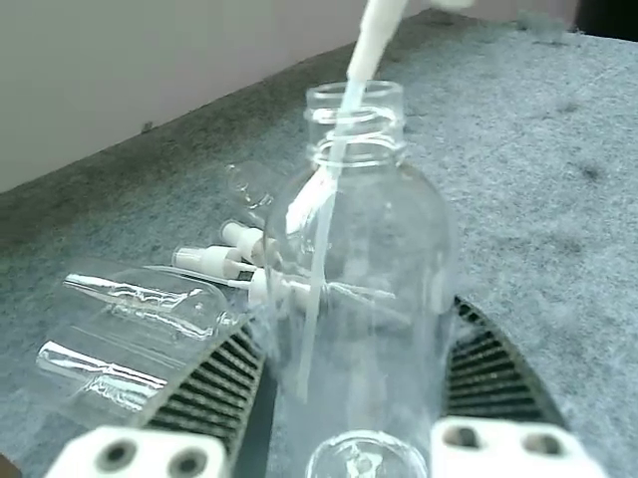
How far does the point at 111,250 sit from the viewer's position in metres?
0.33

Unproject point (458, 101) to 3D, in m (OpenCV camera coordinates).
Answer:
(0.141, -0.137, 0.456)

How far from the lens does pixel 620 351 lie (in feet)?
0.74

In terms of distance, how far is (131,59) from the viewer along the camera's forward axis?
432mm

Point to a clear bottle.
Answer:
[365, 289]

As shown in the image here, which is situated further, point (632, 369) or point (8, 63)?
point (8, 63)

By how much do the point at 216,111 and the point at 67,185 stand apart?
16.9 centimetres

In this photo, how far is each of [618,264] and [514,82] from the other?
10.79 inches

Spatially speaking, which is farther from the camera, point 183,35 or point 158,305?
point 183,35

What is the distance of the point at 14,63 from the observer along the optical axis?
369 mm

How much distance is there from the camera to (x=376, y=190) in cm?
10.1

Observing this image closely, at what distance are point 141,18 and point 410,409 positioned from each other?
0.44 meters

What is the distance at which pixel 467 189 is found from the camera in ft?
1.11

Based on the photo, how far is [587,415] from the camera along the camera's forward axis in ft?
0.67

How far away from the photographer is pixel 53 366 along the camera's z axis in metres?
0.26

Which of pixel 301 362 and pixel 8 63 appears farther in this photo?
pixel 8 63

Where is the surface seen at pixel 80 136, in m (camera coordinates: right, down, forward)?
(-0.228, -0.096, 0.432)

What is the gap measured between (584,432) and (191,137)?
1.295 ft
